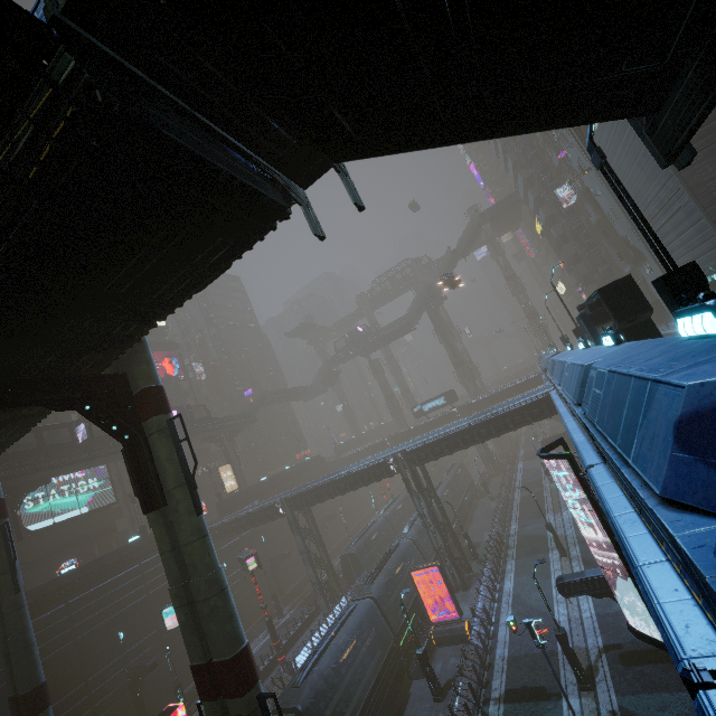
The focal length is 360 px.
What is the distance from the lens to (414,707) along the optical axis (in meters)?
19.7

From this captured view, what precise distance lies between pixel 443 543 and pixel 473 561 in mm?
6106

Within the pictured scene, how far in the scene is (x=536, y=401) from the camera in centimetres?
2564

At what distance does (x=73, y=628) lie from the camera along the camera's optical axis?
94.8ft

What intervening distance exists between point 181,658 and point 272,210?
43.4 metres

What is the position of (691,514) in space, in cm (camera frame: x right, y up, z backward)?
(245, -115, -263)

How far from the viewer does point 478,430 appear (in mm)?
28188

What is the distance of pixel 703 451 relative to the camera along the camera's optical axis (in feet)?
8.55

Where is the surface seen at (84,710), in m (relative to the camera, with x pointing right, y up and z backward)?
(-20.82, -26.87, -27.25)

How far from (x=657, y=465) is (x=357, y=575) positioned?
3710 cm

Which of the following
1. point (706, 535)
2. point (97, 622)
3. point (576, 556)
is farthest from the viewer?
point (97, 622)

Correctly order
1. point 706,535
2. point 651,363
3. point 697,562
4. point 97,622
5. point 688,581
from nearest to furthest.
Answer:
point 697,562 < point 706,535 < point 688,581 < point 651,363 < point 97,622

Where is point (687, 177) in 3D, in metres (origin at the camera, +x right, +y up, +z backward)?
(18.10, 9.93, -19.67)

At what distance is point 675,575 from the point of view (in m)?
4.01

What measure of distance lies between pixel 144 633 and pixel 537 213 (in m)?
67.2

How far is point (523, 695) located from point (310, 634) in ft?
62.8

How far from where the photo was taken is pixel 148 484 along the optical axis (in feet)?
39.5

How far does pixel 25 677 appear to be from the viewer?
54.5ft

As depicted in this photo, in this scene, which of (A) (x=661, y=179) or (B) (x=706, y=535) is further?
(A) (x=661, y=179)

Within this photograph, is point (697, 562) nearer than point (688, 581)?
Yes

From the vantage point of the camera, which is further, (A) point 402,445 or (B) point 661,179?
(A) point 402,445

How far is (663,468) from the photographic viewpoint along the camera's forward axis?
2.90 meters

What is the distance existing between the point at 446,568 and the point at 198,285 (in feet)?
97.0
